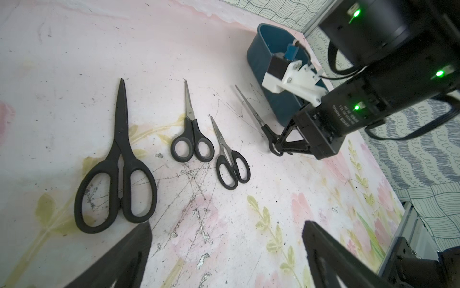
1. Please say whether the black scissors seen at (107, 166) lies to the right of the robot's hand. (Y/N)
N
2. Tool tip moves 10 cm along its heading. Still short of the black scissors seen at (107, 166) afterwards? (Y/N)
N
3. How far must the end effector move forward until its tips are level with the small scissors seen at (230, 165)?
14.9 cm ahead.
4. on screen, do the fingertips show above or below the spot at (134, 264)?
The fingertips appear above the spot at (134, 264) in the photo.
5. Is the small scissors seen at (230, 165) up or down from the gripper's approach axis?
The gripper should go down.
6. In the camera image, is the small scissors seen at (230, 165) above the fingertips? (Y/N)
Y.
